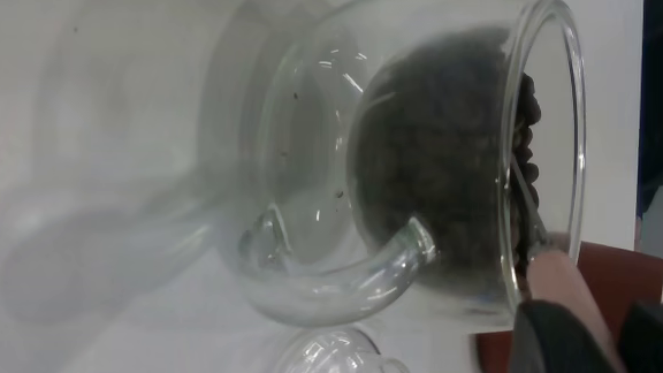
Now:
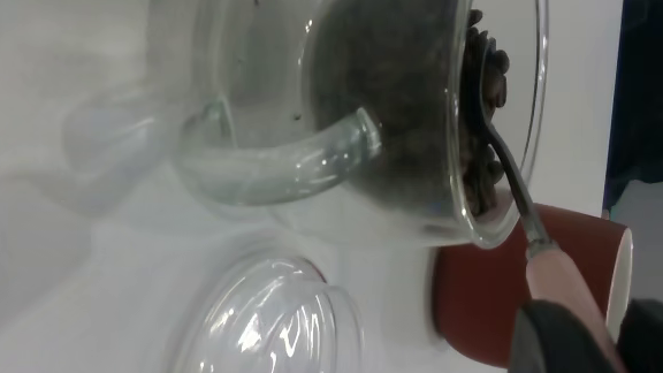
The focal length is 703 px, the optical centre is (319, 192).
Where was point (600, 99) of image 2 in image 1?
[626, 115]
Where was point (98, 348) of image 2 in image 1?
out of view
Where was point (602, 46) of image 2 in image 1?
[625, 63]
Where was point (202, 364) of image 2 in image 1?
out of view
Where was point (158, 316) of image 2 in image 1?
out of view
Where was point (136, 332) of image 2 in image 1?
out of view
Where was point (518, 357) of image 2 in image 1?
on the gripper
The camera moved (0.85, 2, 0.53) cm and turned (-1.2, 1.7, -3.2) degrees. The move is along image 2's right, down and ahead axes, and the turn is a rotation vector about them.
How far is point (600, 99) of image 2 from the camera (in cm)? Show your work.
In image 1: (626, 115)
Lens distortion: small
Corrected for the turn = (626, 115) rotated by (1.2, -1.7, 3.2) degrees = (606, 118)
Shift in y = 118 − 99 = 19 px
Pixels from centre = 118 − 192 = -74 px
Depth = (focal length × move down − pixels from centre × move ahead) ÷ shift = (703 × 2 − (-74) × 0.53) ÷ 19 = (1406 − (-39.22)) ÷ 19 = 1445.22 ÷ 19 = 76.1 cm
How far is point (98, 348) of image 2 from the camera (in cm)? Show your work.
In image 1: out of view, so can't triangulate
Estimated depth ≈ 18.9 cm
